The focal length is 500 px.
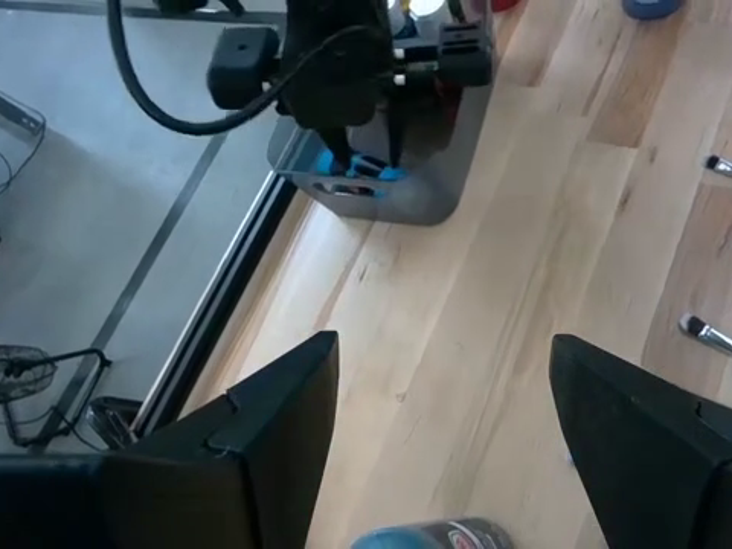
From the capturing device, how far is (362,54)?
0.264 metres

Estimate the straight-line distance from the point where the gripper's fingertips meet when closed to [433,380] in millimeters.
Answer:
245

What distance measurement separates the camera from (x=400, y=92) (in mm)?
325

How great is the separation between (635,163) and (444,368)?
0.658 feet

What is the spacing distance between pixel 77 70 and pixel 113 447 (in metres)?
2.872

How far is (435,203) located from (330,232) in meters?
0.108

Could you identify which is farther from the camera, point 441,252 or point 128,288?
point 128,288

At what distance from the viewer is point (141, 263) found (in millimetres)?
1853

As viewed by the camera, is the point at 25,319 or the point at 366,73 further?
the point at 25,319

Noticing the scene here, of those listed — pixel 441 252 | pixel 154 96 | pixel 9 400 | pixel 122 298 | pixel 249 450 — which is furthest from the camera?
pixel 154 96

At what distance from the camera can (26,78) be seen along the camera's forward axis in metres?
2.870

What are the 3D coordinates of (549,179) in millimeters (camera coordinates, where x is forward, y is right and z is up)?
(367, 140, 72)

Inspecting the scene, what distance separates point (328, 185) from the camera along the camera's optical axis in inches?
14.74

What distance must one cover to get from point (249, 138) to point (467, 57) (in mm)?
1693

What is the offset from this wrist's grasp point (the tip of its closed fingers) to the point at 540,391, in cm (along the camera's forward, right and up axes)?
(20.3, 9.5, -5.5)

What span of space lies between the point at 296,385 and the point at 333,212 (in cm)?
36.9

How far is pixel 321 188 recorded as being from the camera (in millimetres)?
381

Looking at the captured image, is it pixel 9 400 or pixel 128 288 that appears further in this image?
pixel 128 288

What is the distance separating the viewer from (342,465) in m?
0.351

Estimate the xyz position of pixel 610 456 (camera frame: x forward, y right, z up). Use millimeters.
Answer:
(78, 40, -30)

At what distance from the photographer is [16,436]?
1.738 meters

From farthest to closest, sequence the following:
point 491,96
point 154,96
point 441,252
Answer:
point 154,96, point 491,96, point 441,252

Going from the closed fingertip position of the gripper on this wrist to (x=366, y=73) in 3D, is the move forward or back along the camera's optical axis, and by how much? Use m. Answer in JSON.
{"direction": "forward", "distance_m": 0.158}

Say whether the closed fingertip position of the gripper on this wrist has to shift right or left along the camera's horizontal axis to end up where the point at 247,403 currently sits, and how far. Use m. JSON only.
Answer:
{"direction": "left", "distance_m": 0.035}

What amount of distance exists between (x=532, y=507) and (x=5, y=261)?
8.427 feet

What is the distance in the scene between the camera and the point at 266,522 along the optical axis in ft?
0.223

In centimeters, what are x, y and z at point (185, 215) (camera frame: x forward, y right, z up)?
(185.1, -65.4, 21.4)
